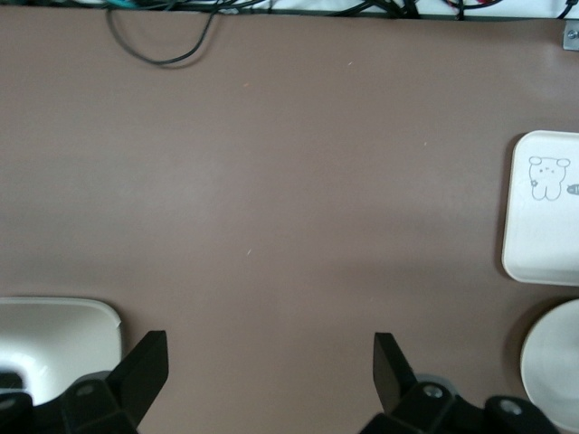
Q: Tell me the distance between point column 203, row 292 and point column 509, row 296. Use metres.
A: 0.462
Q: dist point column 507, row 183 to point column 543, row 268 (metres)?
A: 0.139
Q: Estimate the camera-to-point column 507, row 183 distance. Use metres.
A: 0.515
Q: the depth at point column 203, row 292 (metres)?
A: 0.526
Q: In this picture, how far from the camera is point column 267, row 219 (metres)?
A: 0.520
